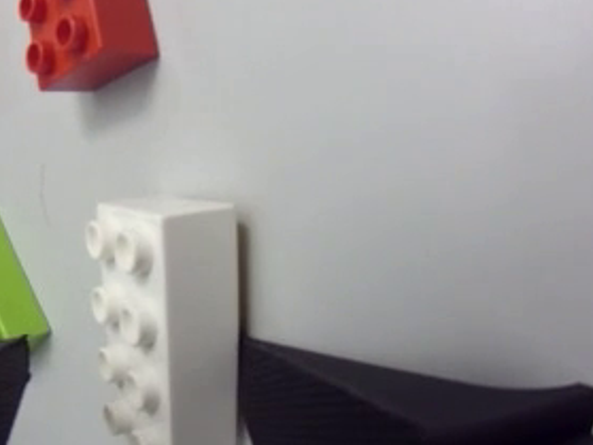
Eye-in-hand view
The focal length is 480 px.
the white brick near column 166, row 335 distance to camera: 9.4cm.
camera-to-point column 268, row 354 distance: 10.3cm.
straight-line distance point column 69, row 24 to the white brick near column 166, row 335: 7.8cm.
